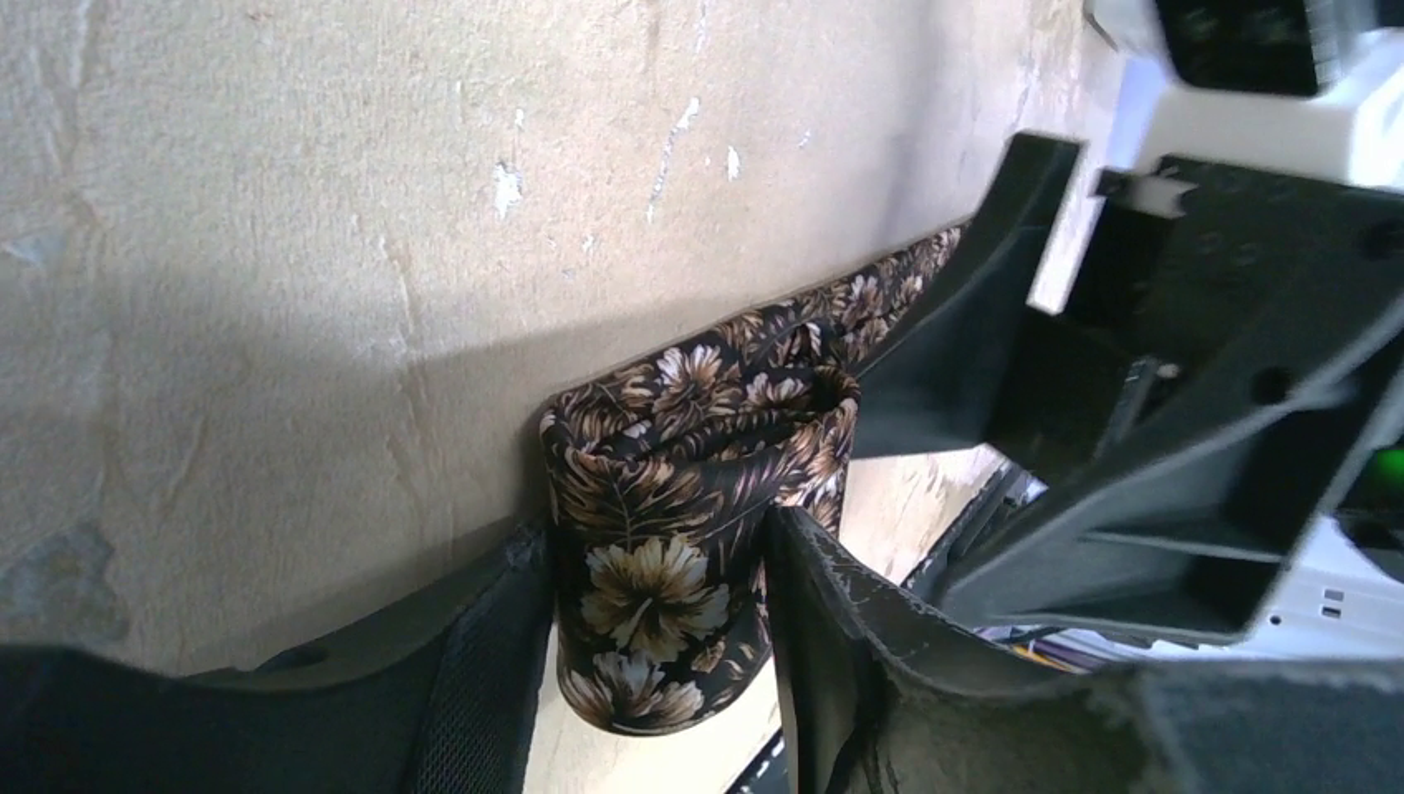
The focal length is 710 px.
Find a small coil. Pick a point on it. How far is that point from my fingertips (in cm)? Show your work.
Where the fingertips would meet: pixel (675, 524), depth ≈ 14.8 cm
Small coil: pixel (663, 579), depth ≈ 13.4 cm
Ahead = object depth - fingertip depth = 13.4 - 14.8 = -1.4 cm
Right of the fingertips ≈ -0.2 cm
Down from the fingertips ≈ 0.8 cm
Distance = √(ahead² + right² + down²) = √((-1.4)² + (-0.2)² + 0.8²) = 1.6 cm
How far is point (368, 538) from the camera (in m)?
0.118
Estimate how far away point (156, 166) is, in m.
0.083
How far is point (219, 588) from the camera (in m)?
0.100
